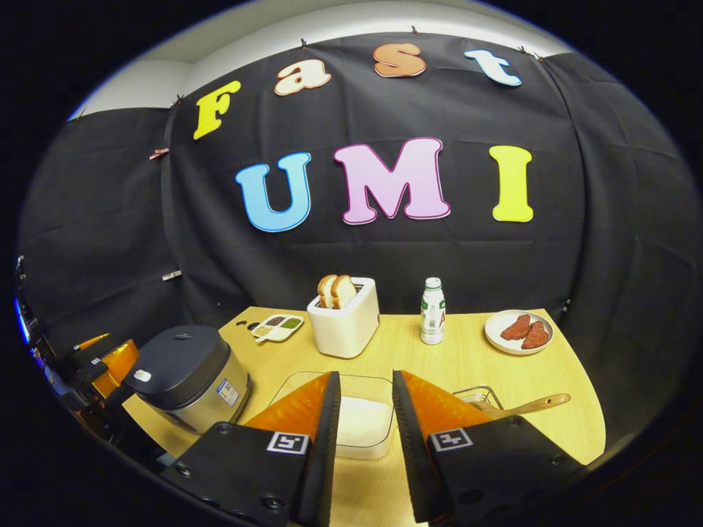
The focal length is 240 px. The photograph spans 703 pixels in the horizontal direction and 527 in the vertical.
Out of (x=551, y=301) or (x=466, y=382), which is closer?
(x=466, y=382)

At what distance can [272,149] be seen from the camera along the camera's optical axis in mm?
763

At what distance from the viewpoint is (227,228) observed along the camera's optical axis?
34.01 inches

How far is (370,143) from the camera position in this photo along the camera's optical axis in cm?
70.9

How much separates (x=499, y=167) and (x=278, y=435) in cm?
91.0

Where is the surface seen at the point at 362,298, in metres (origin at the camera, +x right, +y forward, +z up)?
(0.027, 0.606, -0.102)

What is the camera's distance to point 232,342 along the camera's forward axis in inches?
26.27

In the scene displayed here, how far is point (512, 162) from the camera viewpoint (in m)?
0.62

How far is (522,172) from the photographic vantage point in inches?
24.26

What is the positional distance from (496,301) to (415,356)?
0.47m

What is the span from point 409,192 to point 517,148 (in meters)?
0.47

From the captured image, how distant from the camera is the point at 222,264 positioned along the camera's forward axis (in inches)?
35.49

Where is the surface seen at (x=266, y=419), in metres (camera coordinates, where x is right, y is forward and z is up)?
(-0.041, 0.079, -0.080)

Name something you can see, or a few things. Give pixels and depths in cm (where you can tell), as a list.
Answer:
- rice cooker [185, 377]: 24.0 cm
- wire chopstick holder [476, 397]
- wooden spoon [529, 405]

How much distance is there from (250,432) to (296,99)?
102.8 cm

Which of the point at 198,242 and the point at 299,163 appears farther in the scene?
the point at 198,242

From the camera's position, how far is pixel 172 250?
938 mm

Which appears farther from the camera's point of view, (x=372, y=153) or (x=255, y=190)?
(x=255, y=190)
